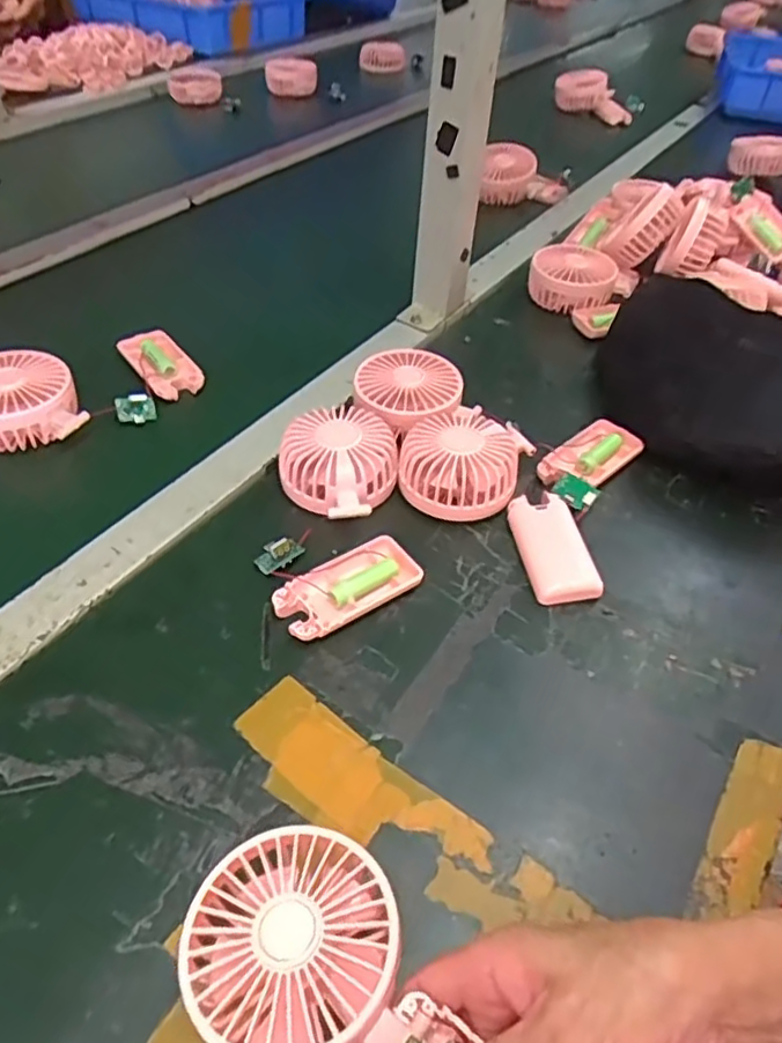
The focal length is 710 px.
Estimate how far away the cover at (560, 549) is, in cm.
50.1
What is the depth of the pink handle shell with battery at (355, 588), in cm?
46.7
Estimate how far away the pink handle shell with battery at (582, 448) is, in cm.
57.1
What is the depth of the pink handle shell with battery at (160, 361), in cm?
62.5
